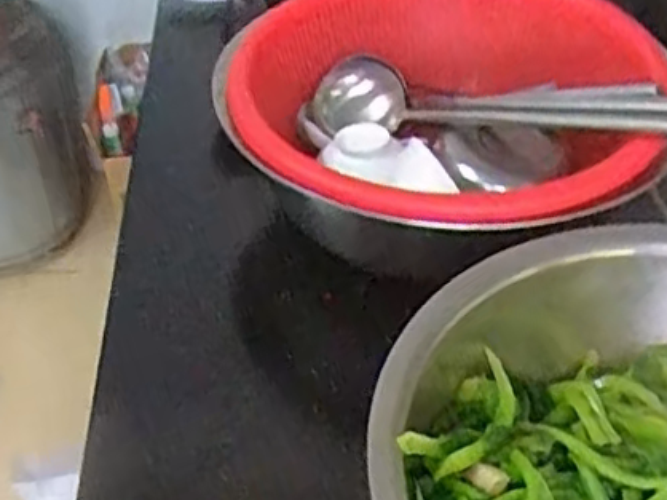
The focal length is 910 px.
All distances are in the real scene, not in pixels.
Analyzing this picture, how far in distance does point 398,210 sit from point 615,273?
0.571 ft

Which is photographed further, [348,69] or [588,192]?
[348,69]

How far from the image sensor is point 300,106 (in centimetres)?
101.3

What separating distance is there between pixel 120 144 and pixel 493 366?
1627 millimetres

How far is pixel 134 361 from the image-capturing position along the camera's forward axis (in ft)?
2.73

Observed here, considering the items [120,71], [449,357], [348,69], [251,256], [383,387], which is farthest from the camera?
[120,71]

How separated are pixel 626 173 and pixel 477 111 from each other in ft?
0.61

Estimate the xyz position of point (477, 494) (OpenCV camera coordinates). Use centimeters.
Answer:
(8.9, 15.1, 57.1)

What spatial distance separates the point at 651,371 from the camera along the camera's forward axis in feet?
2.37

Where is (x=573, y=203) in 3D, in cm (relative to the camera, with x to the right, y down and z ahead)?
(19.3, -3.7, 75.1)

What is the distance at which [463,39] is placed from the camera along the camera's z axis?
3.378ft

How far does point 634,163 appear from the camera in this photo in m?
0.77

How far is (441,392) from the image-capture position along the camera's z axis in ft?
2.37

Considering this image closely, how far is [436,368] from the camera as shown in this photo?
0.72 m

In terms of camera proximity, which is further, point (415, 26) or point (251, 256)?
point (415, 26)

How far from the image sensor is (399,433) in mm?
557

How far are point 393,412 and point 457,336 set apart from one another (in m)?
0.16

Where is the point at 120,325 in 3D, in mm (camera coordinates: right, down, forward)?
(-201, 71, 850)

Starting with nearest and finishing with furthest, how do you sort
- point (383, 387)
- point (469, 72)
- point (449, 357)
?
point (383, 387), point (449, 357), point (469, 72)

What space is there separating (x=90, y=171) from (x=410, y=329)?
1501mm

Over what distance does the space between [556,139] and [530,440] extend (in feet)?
1.19

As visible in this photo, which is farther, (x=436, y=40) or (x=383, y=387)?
(x=436, y=40)

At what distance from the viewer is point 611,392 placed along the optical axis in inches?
28.10
